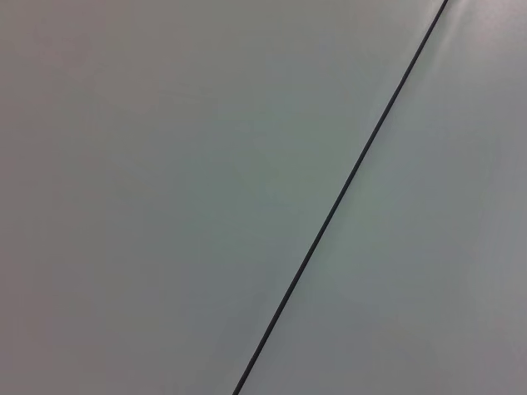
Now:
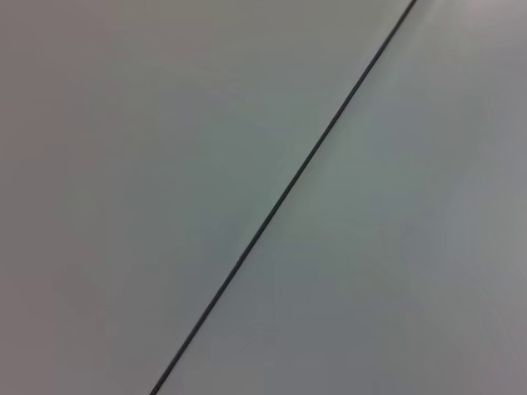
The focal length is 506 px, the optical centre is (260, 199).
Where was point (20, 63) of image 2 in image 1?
[41, 154]
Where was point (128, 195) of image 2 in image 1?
[152, 273]
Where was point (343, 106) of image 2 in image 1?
[356, 162]
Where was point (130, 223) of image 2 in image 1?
[155, 301]
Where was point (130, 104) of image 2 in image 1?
[148, 182]
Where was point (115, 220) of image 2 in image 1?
[140, 299]
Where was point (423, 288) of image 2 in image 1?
[457, 343]
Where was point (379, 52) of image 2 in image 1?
[386, 107]
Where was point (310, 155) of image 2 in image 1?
[328, 214]
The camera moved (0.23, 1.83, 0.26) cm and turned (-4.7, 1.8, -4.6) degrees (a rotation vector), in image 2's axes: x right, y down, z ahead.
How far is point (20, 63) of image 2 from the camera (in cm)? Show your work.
In image 1: (41, 154)
Lens distortion: small
Without the rotation = (41, 154) rotated by (4.7, -1.8, 4.6) degrees = (25, 92)
Shift in y = 92 - 63 = 29 px
Pixels from centre = 92 - 199 = -107 px
Depth = (focal length · move down - pixels from centre · move ahead) / shift = (506 · 1.83 - (-107) · 0.26) / 29 = (925.98 - (-27.82)) / 29 = 953.8 / 29 = 32.9 cm
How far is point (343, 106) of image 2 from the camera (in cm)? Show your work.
In image 1: (356, 162)
Lens distortion: small
Without the rotation = (356, 162) rotated by (4.7, -1.8, 4.6) degrees = (345, 128)
Shift in y = 128 - 106 = 22 px
Pixels from centre = 128 - 199 = -71 px
Depth = (focal length · move down - pixels from centre · move ahead) / shift = (506 · 1.83 - (-71) · 0.26) / 22 = (925.98 - (-18.46)) / 22 = 944.44 / 22 = 42.9 cm
